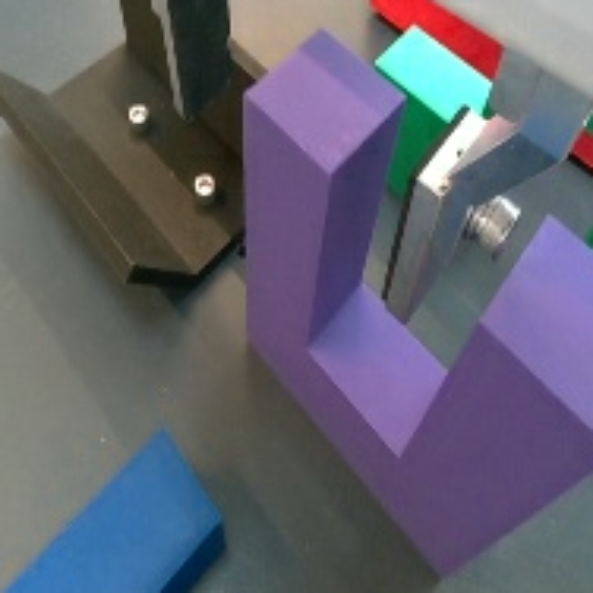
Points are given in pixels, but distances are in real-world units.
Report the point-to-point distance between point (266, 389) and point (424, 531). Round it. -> Around 7 centimeters.
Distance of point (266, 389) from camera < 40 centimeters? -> yes
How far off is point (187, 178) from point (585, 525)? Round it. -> Roughly 20 centimeters.
